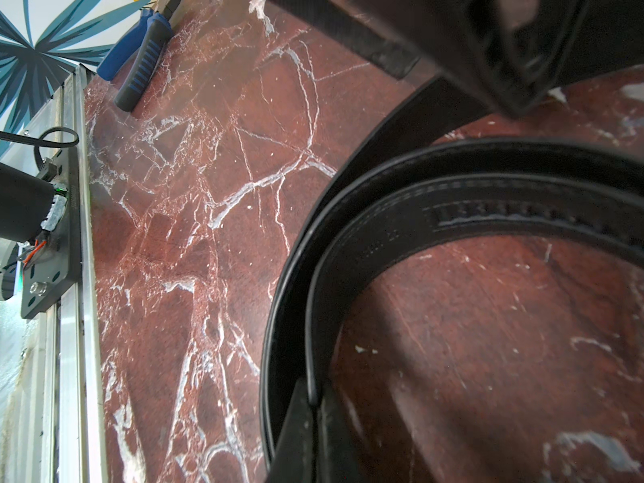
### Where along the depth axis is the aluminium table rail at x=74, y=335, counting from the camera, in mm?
It's roughly 212mm from the lens.

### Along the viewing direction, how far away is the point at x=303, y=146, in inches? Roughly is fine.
Its depth is about 7in.

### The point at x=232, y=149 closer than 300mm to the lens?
yes

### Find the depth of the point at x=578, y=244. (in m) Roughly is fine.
The point at x=578, y=244 sits about 0.10m away.

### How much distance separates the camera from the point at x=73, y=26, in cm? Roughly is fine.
That's 40cm.

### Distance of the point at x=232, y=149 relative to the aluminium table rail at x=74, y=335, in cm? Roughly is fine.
It's about 19cm.

